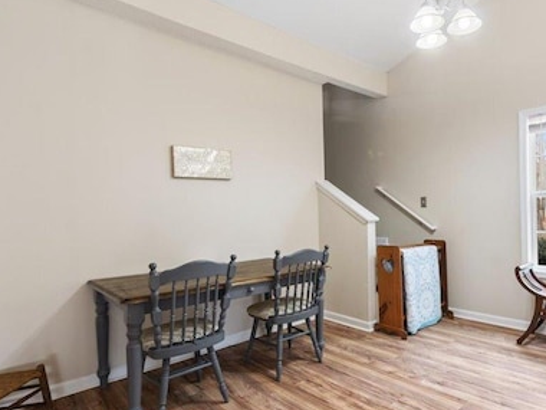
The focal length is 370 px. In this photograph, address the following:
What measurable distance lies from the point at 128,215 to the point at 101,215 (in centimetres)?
18

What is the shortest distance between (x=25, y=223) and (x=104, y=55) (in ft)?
4.12

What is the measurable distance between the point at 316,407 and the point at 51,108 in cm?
252

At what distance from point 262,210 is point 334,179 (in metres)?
2.06

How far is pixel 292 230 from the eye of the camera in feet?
12.7

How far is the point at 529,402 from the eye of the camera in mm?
1942

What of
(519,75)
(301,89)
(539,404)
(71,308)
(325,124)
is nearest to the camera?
(539,404)

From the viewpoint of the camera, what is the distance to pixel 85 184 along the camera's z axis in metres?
2.77

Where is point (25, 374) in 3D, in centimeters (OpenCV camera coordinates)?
(-135, 96, 227)

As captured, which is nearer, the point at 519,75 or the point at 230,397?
the point at 230,397

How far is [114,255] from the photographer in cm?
286

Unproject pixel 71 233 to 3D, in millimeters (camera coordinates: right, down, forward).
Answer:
(-1299, 207, 2706)

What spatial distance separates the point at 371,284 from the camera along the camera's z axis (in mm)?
3496

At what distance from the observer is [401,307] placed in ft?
10.6

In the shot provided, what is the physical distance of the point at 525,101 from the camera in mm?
3160

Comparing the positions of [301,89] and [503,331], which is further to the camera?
[301,89]

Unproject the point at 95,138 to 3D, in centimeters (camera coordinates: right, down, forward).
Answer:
(-117, -44, 282)

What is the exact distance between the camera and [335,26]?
12.1 feet

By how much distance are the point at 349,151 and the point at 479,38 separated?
6.69 feet

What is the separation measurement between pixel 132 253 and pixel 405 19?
3366mm

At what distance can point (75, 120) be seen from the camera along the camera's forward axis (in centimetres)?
276

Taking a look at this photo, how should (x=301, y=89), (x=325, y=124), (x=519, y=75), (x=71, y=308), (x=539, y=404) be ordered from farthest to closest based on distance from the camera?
(x=325, y=124) → (x=301, y=89) → (x=519, y=75) → (x=71, y=308) → (x=539, y=404)

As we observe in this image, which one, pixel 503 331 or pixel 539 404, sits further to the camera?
pixel 503 331
